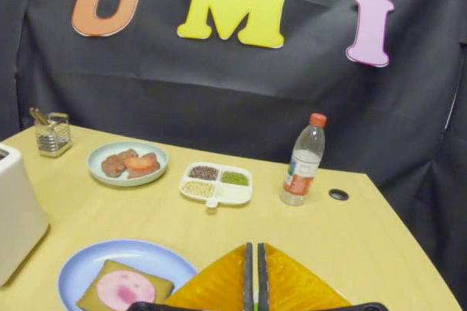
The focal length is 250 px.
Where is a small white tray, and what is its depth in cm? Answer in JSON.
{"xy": [229, 194], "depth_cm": 51.7}
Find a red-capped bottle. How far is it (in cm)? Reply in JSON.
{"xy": [309, 148], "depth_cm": 51.5}
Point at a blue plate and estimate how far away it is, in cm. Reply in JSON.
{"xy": [139, 254], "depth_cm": 29.9}
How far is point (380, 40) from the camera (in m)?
0.761
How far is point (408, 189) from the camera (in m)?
0.930
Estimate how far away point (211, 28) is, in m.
0.742
